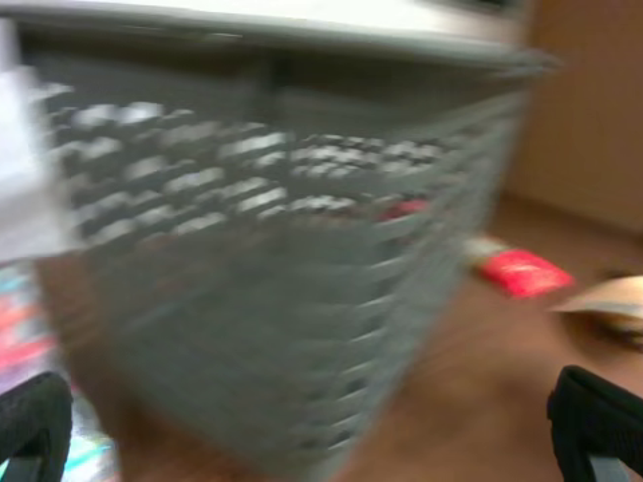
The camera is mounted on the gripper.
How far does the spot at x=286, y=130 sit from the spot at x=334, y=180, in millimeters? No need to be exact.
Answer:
26 mm
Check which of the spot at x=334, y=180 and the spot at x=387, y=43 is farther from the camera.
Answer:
The spot at x=334, y=180
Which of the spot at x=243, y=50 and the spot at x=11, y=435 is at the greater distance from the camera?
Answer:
The spot at x=243, y=50
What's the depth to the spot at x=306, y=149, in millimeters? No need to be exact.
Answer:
167 mm
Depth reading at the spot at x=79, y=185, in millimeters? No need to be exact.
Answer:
247 mm
